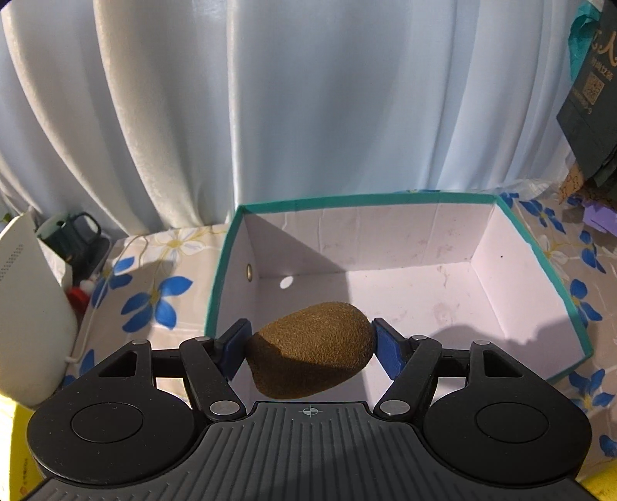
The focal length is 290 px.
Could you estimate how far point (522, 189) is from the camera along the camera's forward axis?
0.449 metres

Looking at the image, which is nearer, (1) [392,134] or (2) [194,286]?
(2) [194,286]

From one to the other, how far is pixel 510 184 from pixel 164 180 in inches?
23.70

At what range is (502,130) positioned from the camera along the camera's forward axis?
1.218 feet

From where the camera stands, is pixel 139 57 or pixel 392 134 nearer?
pixel 139 57

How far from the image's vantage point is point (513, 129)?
0.367 metres

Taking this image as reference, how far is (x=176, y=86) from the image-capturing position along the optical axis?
26.4 cm

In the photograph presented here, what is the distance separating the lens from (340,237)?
30.4 centimetres

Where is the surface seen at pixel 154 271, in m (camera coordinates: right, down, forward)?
(-0.216, 0.023, 0.363)

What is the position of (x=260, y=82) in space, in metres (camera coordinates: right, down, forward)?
(-0.055, -0.194, 0.281)

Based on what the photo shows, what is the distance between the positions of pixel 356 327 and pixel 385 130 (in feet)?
1.121

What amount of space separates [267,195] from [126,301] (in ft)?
0.816

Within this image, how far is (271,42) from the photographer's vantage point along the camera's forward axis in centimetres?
25.0

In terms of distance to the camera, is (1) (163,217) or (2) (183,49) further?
(1) (163,217)

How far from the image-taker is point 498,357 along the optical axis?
0.075 metres

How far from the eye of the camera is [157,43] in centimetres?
21.9

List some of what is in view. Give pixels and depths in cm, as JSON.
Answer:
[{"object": "teal box", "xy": [424, 199], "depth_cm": 27.2}, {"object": "dark mug", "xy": [73, 239], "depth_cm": 35.3}, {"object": "brown kiwi", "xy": [312, 349], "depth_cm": 11.5}]

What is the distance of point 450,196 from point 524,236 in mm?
90
